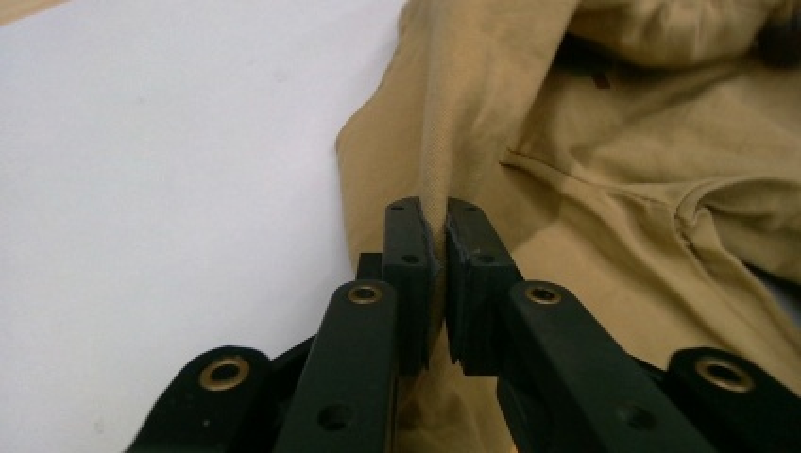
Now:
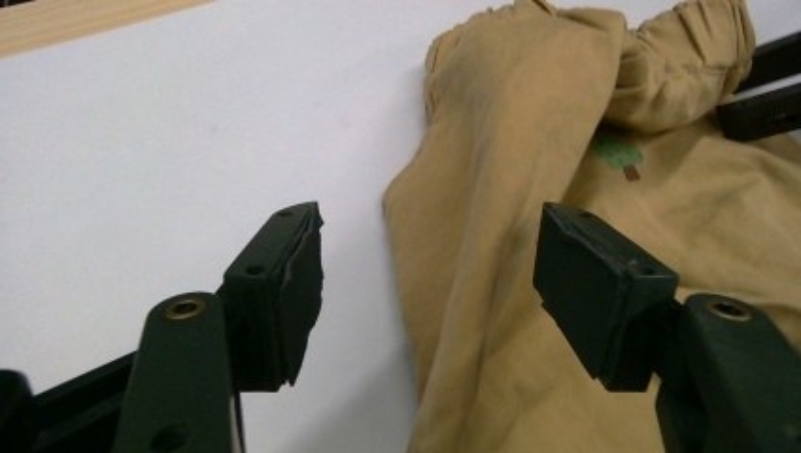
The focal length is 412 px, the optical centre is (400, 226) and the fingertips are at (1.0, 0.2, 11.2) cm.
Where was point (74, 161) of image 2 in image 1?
out of view
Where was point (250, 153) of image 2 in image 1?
[180, 119]
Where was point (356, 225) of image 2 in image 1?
[304, 173]
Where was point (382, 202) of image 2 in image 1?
[337, 140]
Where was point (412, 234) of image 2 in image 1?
[365, 167]
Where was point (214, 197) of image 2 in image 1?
[143, 167]
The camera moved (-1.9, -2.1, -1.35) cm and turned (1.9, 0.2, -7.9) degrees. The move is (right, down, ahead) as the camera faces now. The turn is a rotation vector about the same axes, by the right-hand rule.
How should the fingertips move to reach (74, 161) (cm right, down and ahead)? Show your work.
In image 1: out of view, so can't triangulate
Estimated depth ≈ 18.6 cm
Right of the camera ≈ -14.9 cm
Down from the camera ≈ -3.0 cm
From the fingertips = (right, down, depth) − fingertips = (-14.9, -3.0, 18.6) − (1.0, 0.2, 11.2) = (-15.9, -3.2, 7.4) cm
Between the fingers? no
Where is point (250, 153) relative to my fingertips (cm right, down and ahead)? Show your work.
In image 1: (180, 119)
Lens distortion: small
Without the rotation = (180, 119) rotated by (-1.9, -0.2, 7.9) degrees = (196, 104)
Shift in x = 196 − 250 = -54 px
Pixels from centre = 196 − 400 = -204 px
Depth = (focal length × move right − pixels from centre × move ahead) ÷ shift = (412 × (-1.9) − (-204) × (-1.35)) ÷ (-54) = (-782.8 − 275.4) ÷ (-54) = -1058.2 ÷ (-54) = 19.6 cm
Right of the camera = (x − centre x) × depth ÷ focal length = (250 − 400) × 19.6 ÷ 412 = -7.1 cm
Down from the camera = (y − centre y) × depth ÷ focal length = (153 − 226) × 19.6 ÷ 412 = -3.5 cm
From the fingertips = (right, down, depth) − fingertips = (-7.1, -3.5, 19.6) − (1.0, 0.2, 11.2) = (-8.1, -3.7, 8.4) cm
Between the fingers? no
